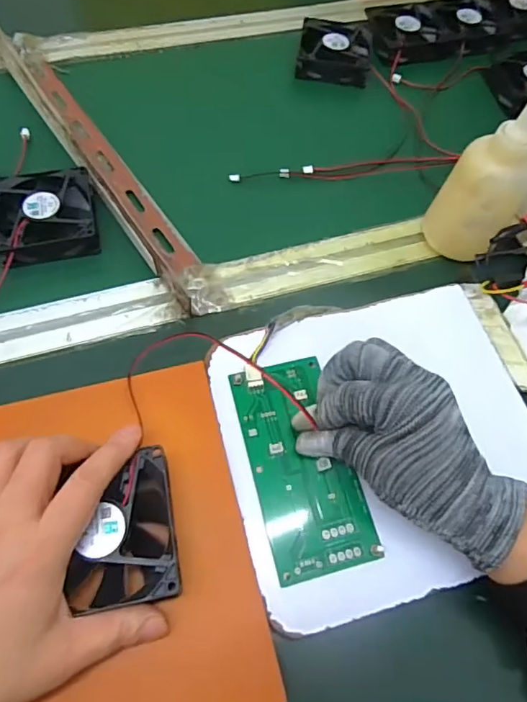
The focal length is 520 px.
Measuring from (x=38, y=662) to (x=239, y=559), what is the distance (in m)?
0.112

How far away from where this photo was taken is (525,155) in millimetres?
358

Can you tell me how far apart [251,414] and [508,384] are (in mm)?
188

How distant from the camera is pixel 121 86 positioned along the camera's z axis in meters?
0.522

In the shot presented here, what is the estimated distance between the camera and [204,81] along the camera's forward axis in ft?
1.782

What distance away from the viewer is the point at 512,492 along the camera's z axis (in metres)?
0.301

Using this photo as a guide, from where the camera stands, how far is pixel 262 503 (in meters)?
0.336

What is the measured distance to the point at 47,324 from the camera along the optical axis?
1.303 feet

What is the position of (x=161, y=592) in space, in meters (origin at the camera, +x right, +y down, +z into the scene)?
(-0.053, 0.125, 0.284)

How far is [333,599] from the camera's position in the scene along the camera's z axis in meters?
0.320

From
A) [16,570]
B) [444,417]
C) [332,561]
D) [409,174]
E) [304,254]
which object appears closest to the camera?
[16,570]

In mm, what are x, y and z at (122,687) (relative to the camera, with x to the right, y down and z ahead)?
(-72, 171, 282)

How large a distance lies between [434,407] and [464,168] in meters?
0.210

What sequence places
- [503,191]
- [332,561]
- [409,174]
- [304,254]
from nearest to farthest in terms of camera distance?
[332,561] < [503,191] < [304,254] < [409,174]

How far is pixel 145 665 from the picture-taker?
286 millimetres

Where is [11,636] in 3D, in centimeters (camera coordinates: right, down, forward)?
(-11.4, 12.7, 24.6)

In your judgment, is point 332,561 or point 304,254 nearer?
point 332,561

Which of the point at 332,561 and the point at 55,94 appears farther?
the point at 55,94

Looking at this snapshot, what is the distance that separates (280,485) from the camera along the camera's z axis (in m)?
0.341

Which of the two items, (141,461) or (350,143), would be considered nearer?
(141,461)

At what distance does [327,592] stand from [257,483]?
2.90 inches

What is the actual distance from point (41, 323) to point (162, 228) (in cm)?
12.6

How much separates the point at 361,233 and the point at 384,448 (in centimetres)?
22.2
